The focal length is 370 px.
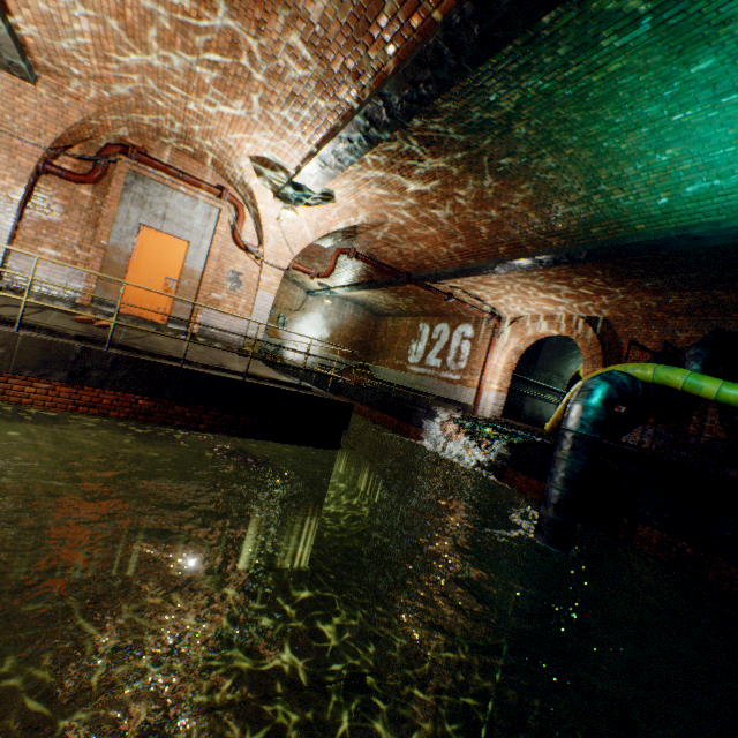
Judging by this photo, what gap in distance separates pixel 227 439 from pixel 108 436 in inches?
83.5

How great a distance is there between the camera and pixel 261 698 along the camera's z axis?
6.46m

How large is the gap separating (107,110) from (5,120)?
1821 mm

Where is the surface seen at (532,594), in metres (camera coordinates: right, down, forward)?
(2.75, 3.80, 6.22)

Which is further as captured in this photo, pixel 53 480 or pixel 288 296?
pixel 288 296

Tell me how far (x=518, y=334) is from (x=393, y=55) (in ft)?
37.6

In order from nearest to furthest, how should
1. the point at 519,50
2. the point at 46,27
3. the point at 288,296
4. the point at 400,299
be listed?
the point at 519,50 < the point at 46,27 < the point at 400,299 < the point at 288,296

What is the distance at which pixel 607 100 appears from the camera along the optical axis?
445cm

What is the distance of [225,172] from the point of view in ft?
29.4

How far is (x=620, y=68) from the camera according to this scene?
397 cm

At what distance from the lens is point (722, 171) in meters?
4.89

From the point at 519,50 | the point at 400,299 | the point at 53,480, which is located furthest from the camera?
the point at 400,299

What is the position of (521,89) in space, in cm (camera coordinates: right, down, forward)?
(183, -336, 443)

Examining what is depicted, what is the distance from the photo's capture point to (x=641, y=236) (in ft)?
21.1

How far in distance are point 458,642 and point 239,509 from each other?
6263 millimetres

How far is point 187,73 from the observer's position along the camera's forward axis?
5.97 meters

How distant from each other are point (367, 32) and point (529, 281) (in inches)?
337

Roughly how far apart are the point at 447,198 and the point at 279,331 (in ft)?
47.8

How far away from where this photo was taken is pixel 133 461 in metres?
7.14

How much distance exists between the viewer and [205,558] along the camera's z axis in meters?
8.05

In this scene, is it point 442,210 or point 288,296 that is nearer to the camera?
point 442,210

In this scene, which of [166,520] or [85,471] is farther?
[166,520]

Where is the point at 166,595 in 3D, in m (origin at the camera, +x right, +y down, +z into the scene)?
(-4.06, 4.55, 7.41)
